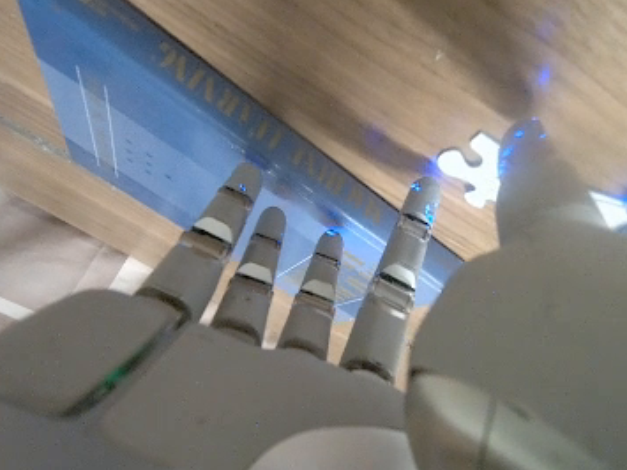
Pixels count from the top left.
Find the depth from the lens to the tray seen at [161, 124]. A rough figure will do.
21 centimetres.
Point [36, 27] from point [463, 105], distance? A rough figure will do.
18 centimetres.
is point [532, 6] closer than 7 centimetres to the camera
No.
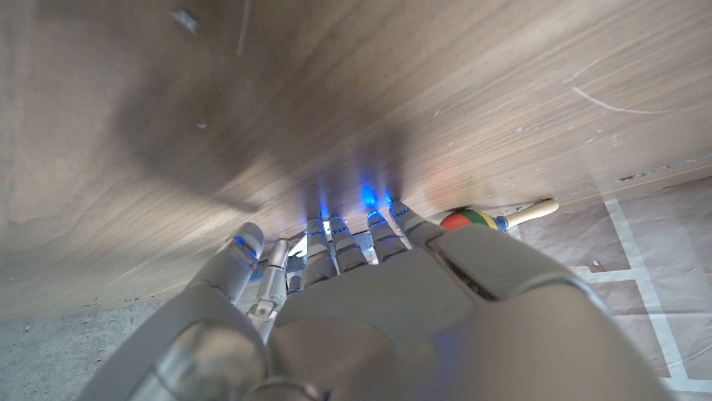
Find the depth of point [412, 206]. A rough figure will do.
22 centimetres.
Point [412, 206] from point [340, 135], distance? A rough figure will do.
14 centimetres.
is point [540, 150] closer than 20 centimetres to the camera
Yes.
